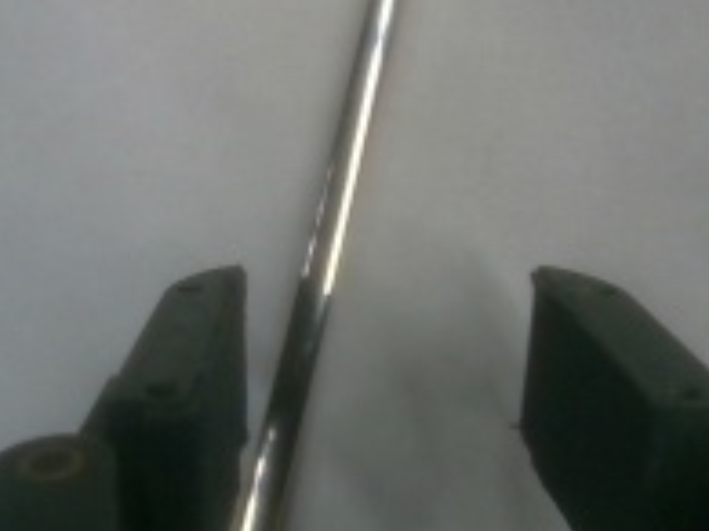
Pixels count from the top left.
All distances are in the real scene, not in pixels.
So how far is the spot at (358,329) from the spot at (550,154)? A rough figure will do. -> The actual distance between the spot at (358,329) and the spot at (550,154) is close to 4 cm.
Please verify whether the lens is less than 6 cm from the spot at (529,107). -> No.
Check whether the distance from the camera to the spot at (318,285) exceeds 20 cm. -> No.
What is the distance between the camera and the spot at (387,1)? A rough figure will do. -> The picture puts the spot at (387,1) at a depth of 12 cm.
